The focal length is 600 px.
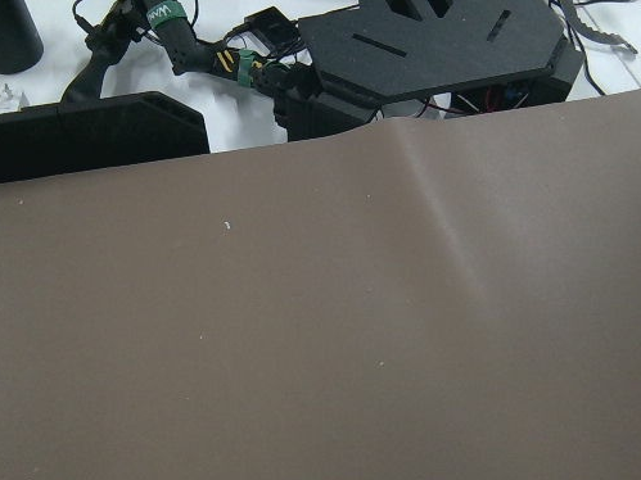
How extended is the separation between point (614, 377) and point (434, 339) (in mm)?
124

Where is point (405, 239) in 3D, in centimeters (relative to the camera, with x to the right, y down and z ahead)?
(6.5, 0.0, 46.1)

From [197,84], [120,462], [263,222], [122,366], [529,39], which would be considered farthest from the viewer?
[197,84]

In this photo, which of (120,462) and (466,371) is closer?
(120,462)

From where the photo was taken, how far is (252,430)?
0.373 metres

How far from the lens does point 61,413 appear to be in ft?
1.229

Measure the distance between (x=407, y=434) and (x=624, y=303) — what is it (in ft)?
0.638

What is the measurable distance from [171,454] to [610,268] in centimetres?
34.4

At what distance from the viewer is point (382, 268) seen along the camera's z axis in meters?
0.446

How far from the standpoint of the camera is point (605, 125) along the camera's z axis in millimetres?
540

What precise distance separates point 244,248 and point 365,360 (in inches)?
4.93

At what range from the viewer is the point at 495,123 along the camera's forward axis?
536mm

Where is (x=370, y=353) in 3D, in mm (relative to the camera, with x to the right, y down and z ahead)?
(34, 78, 406)

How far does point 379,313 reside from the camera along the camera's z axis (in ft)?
1.390

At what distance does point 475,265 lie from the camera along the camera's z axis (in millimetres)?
450

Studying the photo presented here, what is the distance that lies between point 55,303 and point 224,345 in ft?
0.407

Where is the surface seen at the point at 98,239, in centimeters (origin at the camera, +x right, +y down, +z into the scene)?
(-16.7, 0.0, 45.1)

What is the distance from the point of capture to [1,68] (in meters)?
0.698

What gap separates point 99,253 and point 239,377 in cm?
14.6

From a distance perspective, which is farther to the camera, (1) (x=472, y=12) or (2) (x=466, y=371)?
(1) (x=472, y=12)

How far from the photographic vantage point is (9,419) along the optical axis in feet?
1.218

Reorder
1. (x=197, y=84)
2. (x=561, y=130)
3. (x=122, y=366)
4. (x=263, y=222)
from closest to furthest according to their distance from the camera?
(x=122, y=366) < (x=263, y=222) < (x=561, y=130) < (x=197, y=84)

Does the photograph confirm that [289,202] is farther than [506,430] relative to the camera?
Yes
